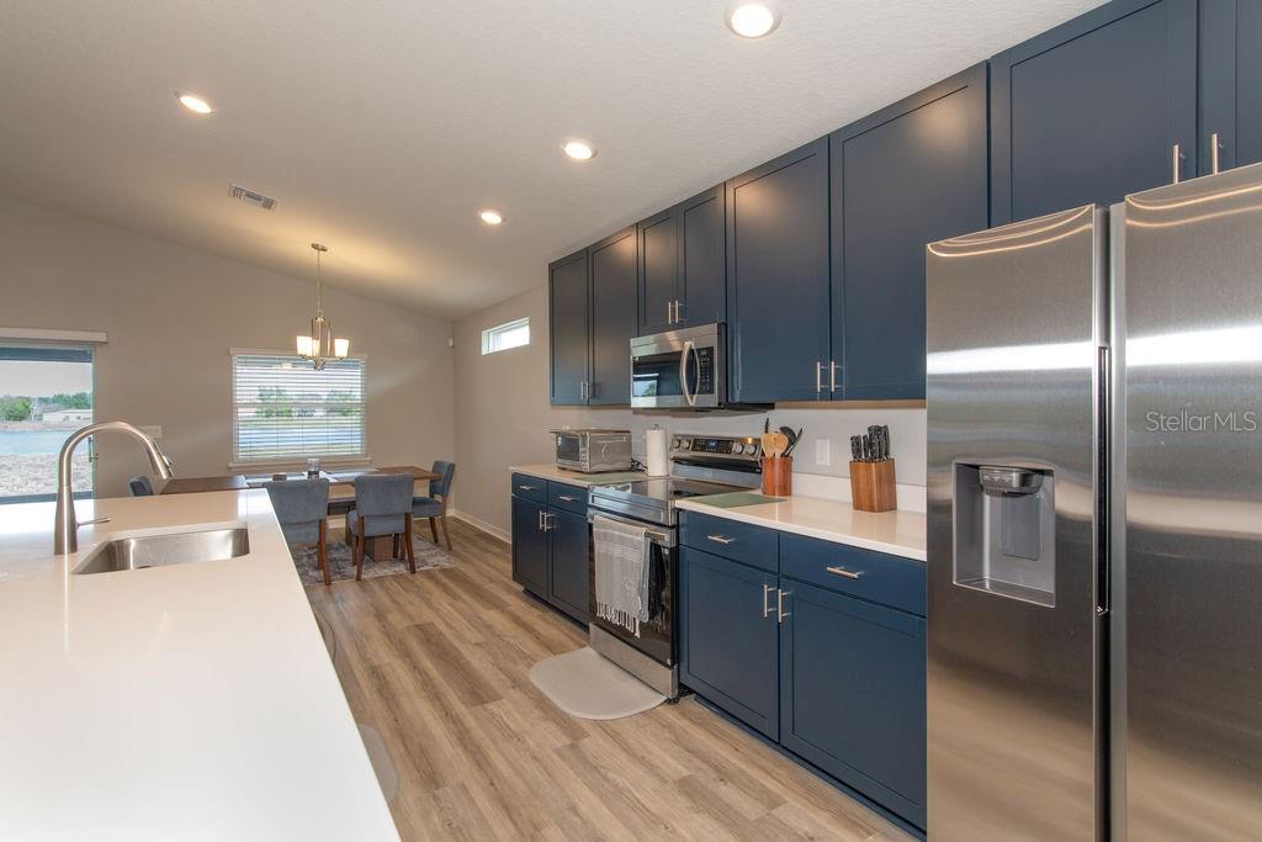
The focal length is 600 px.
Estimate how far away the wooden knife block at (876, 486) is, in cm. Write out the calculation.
Edges: (873, 460), (873, 512)
Real size ≈ 21.5 cm
Size in the image = 512 - 460 = 52 px
Depth = focal length * real size / size in the image = 600 * 21.5 / 52 = 248.1 cm
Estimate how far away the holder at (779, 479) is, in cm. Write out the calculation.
Edges: (776, 456), (776, 497)
Real size ≈ 20.4 cm
Size in the image = 497 - 456 = 41 px
Depth = focal length * real size / size in the image = 600 * 20.4 / 41 = 298.5 cm
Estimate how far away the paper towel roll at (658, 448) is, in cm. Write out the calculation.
Edges: (656, 425), (657, 477)
Real size ≈ 32.0 cm
Size in the image = sqrt((657 - 656)^2 + (477 - 425)^2) = 52 px
Depth = focal length * real size / size in the image = 600 * 32.0 / 52 = 369.2 cm
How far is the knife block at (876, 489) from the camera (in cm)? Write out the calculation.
Edges: (873, 460), (873, 512)
Real size ≈ 21.5 cm
Size in the image = 512 - 460 = 52 px
Depth = focal length * real size / size in the image = 600 * 21.5 / 52 = 248.1 cm
